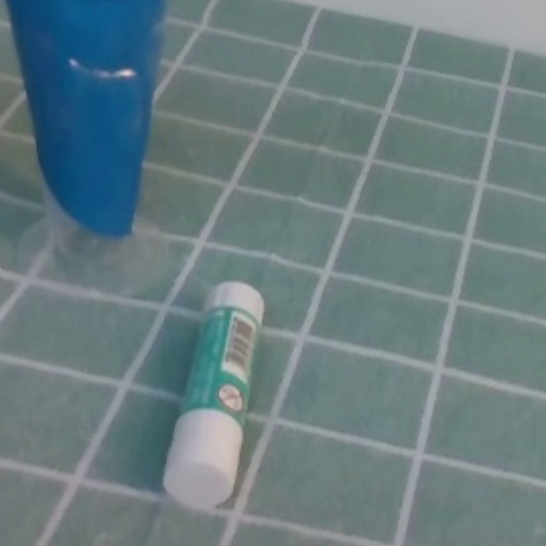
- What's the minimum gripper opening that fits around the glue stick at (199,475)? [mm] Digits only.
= 18
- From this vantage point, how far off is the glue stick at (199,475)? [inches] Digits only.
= 13.9
